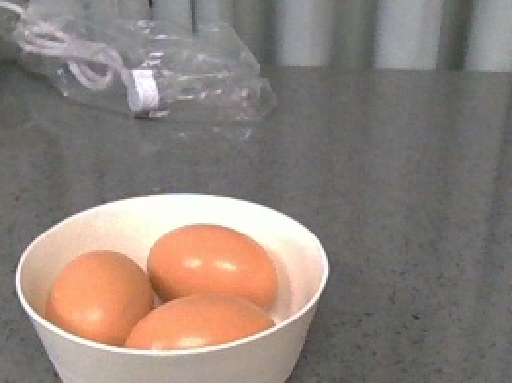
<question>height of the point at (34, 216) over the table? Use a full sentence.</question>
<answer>Measured up from the table, the point at (34, 216) is at 0.0 centimetres.</answer>
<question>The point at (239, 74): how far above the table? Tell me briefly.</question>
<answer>The point at (239, 74) is 2.7 centimetres above the table.</answer>
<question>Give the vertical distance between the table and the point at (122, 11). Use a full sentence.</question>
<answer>Relative to the table, the height of the point at (122, 11) is 5.3 centimetres.</answer>
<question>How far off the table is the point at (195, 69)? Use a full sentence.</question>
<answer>Relative to the table, the height of the point at (195, 69) is 3.1 centimetres.</answer>
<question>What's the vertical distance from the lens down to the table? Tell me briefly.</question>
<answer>The lens's height over the table is 19.4 centimetres.</answer>
